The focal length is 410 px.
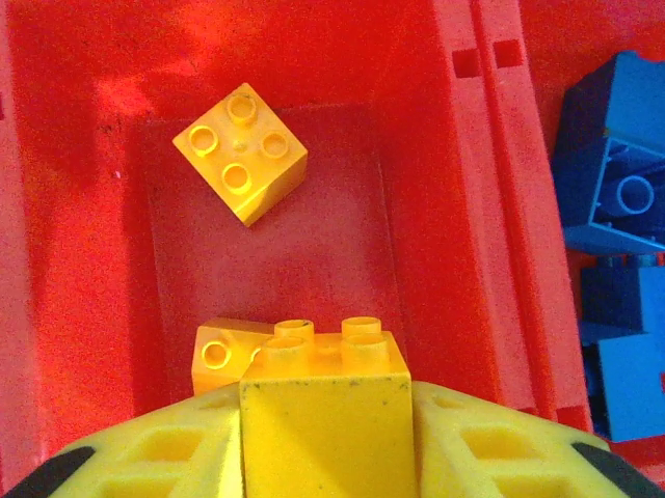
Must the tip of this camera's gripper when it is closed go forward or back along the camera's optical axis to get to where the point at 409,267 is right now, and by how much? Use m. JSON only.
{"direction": "forward", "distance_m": 0.057}

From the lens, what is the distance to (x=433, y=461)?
6.9 centimetres

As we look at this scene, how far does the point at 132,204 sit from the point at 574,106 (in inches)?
7.06

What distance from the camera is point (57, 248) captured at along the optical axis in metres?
0.102

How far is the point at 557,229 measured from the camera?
3.76 inches

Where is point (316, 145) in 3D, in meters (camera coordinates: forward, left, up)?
(0.171, 0.004, 0.044)

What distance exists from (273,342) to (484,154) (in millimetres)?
67

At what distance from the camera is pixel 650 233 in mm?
144

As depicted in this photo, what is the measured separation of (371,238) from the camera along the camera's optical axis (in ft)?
0.560

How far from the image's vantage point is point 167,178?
166mm

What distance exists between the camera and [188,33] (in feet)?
0.368

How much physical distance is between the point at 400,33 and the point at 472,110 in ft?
0.134

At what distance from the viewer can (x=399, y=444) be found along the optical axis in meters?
0.075

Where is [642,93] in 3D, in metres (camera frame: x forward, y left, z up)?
(0.146, -0.114, 0.057)

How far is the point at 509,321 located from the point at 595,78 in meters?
0.121

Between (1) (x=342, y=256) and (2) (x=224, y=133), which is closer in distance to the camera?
(2) (x=224, y=133)

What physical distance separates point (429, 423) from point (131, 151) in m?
0.142

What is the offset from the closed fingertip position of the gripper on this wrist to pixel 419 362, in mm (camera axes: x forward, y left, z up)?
(59, -34, -7)

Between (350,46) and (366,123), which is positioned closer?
(350,46)

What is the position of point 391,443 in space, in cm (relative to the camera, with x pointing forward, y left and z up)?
(7.5, -1.2, -3.6)

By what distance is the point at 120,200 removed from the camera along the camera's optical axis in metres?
0.141

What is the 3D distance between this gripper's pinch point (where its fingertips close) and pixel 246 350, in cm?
5.1

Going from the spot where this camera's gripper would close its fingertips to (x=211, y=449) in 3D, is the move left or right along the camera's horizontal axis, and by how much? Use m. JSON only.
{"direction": "left", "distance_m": 0.019}

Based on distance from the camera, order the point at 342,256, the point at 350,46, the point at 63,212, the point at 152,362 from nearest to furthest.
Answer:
the point at 63,212, the point at 350,46, the point at 152,362, the point at 342,256

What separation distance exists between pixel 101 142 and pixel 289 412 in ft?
0.358

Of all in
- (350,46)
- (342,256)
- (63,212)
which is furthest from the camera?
(342,256)
